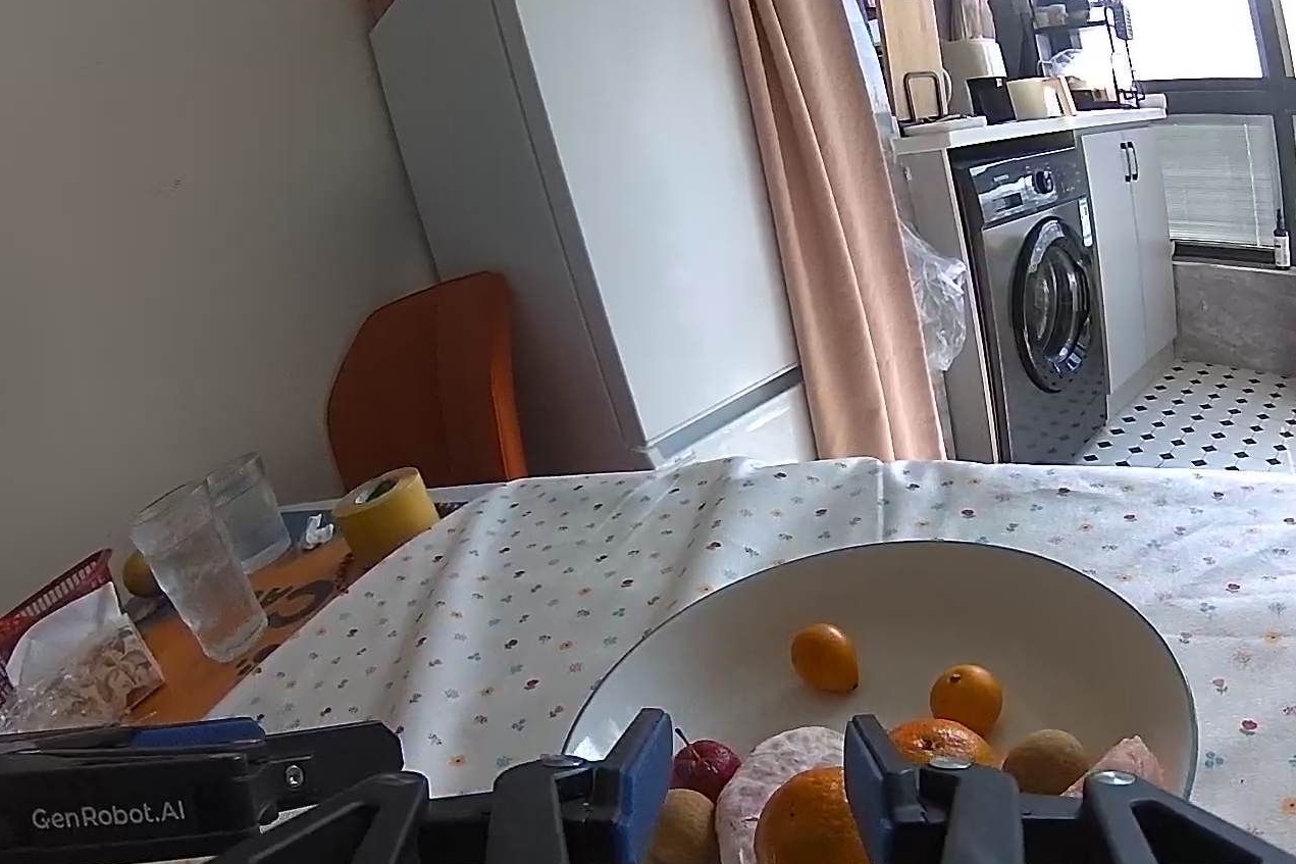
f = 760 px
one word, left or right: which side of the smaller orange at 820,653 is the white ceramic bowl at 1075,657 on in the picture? right
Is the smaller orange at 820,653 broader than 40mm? nope
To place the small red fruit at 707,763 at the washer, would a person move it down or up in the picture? up
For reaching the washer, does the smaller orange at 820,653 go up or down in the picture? up
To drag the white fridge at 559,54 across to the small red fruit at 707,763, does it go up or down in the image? down
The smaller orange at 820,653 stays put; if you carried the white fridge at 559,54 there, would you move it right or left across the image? right
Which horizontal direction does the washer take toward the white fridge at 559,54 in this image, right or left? left
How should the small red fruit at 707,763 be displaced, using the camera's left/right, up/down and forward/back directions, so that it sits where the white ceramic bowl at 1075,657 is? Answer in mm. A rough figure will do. 130mm to the right, 34mm up and 2mm forward
